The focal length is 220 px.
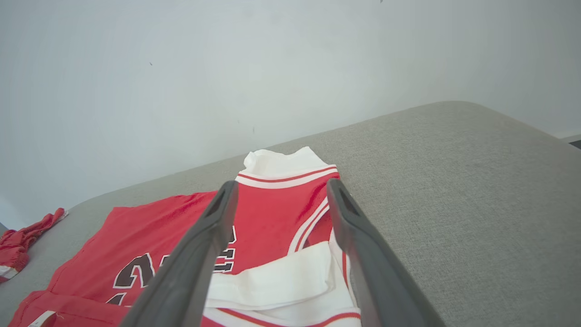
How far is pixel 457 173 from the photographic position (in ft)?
0.837

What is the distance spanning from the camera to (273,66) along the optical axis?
21.72 inches

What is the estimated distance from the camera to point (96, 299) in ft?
0.832

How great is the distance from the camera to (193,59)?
552mm

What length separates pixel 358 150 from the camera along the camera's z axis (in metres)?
0.354

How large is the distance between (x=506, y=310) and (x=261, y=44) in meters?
0.606

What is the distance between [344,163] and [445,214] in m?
0.149

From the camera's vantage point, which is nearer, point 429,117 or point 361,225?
point 361,225

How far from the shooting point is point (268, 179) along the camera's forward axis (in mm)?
324

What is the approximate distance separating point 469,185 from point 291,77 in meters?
0.463

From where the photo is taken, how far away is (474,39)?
497 millimetres

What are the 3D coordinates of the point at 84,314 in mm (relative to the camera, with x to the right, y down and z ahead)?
(-231, 152, 232)

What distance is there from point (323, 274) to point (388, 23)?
56.3cm

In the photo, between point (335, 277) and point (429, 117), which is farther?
point (429, 117)

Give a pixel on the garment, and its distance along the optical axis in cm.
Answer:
[150,227], 32.8 cm

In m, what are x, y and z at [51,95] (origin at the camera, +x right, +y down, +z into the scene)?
(-0.709, -0.246, 0.620)

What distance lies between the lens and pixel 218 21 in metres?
0.508

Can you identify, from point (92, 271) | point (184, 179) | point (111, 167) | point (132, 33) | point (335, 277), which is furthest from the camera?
point (111, 167)
